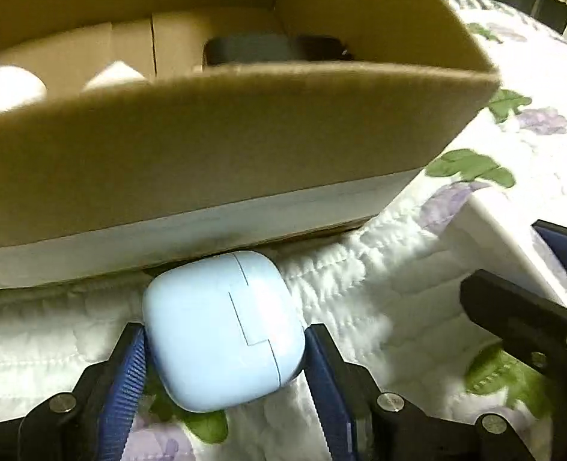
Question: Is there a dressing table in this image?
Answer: Nope.

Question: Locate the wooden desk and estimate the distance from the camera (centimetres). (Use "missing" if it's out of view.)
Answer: missing

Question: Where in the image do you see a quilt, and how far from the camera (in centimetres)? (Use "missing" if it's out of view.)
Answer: x=360, y=284, 15cm

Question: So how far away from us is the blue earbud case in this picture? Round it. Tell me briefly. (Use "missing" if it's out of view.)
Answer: 11cm, roughly.

